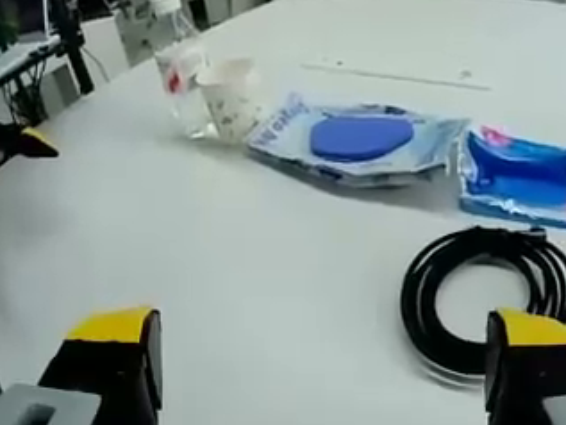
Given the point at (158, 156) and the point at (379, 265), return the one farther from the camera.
point at (158, 156)

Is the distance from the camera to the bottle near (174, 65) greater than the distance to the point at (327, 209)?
Yes.

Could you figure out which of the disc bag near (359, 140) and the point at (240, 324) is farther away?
disc bag near (359, 140)

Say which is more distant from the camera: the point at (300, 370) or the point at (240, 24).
point at (240, 24)

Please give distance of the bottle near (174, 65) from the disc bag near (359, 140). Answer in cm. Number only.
22.1

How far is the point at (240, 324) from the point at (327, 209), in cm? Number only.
12.2

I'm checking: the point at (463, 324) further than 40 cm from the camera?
No.

